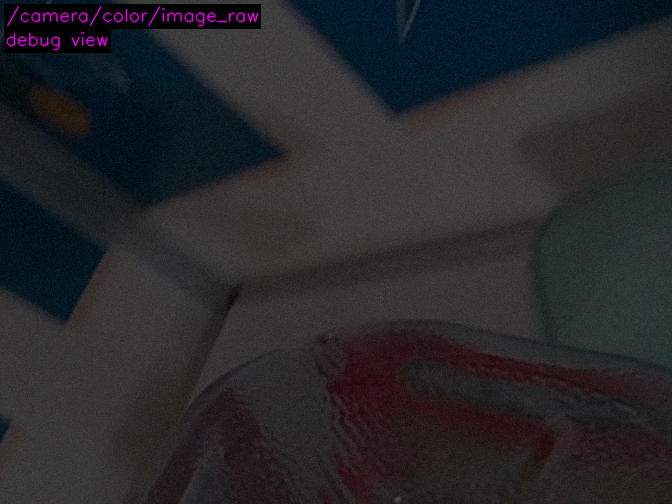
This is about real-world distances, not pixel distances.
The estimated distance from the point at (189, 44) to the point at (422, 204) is 22.3 cm.
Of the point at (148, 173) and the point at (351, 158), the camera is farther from the point at (148, 173).
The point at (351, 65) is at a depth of 59.6 cm.
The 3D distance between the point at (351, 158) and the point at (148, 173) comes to 24.1 cm.
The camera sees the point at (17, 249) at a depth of 84.0 cm.
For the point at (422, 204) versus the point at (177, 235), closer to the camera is the point at (422, 204).
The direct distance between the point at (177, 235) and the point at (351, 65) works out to 38.9 cm.
